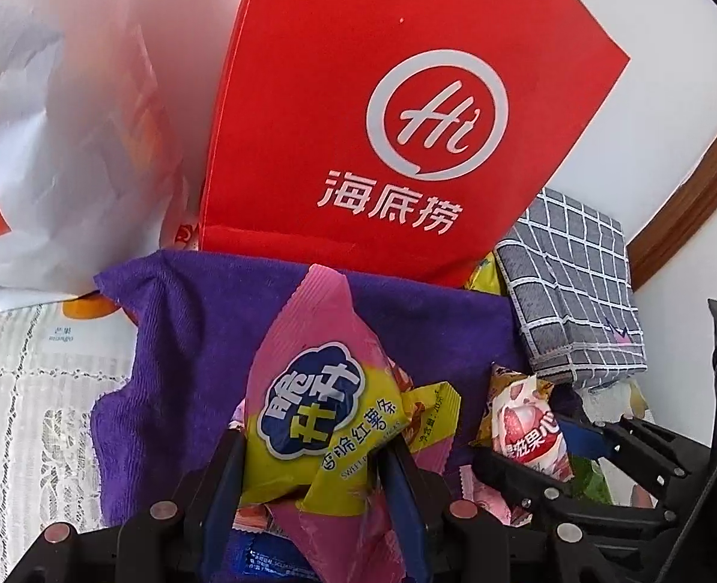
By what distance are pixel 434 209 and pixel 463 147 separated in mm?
48

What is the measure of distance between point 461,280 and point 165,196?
0.782 feet

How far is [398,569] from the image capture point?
102 millimetres

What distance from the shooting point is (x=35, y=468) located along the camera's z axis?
115 millimetres

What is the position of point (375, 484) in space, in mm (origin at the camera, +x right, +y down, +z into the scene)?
(6, 57, 99)

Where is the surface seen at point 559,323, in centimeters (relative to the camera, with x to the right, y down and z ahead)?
(17.7, 2.2, 29.0)

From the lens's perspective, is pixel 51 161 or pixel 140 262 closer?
pixel 51 161

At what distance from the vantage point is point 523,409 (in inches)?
7.19

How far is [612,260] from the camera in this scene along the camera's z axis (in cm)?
45.0

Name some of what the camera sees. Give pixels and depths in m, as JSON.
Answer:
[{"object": "red paper bag", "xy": [379, 109], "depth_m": 0.174}, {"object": "purple cloth", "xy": [199, 361], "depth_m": 0.194}]

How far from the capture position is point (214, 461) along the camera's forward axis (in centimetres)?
8.4

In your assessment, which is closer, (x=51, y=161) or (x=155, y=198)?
(x=51, y=161)

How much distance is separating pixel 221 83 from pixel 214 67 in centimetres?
10.3

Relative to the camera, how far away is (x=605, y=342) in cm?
34.3

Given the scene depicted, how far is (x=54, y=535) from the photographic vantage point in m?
0.045

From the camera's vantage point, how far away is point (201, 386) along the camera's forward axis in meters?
0.186

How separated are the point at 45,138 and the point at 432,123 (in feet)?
0.610

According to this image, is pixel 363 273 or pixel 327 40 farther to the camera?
pixel 363 273
